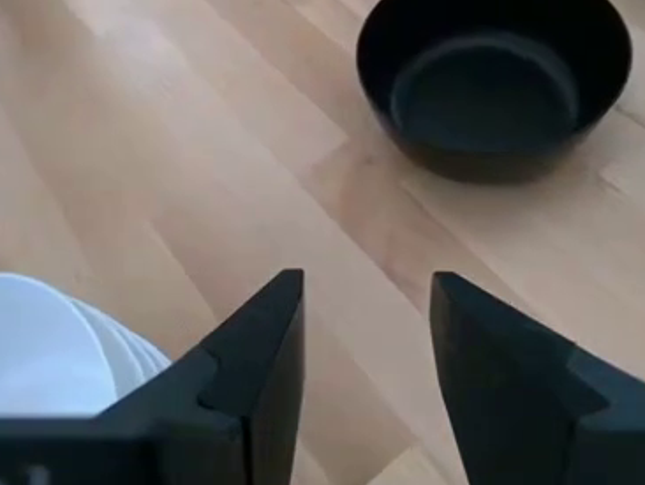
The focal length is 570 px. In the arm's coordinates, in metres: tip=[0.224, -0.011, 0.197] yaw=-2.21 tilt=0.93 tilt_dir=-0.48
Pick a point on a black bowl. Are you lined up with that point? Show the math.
Black bowl: pixel (496, 41)
Where the gripper would land if lowered vertically: (436, 453)
Offset right in the image ≈ 0.069 m
Offset up in the image ≈ 0.273 m
Image right, in the arm's axes = (cos(yaw), sin(yaw)) = (cos(-2.21), sin(-2.21)) = (-0.597, -0.803)
Image up, in the arm's axes = (-sin(yaw), cos(yaw)) = (0.803, -0.597)
Move = offset right * image right + offset up * image up = 0.069 * (-0.597, -0.803) + 0.273 * (0.803, -0.597) = (0.178, -0.218) m
New position = tip + move = (0.224, -0.011) + (0.178, -0.218) = (0.402, -0.229) m
Distance to move = sqrt(0.178^2 + (-0.218)^2) = 0.281 m
Lined up (within 0.02 m)? 0.281 >= 0.02, so no
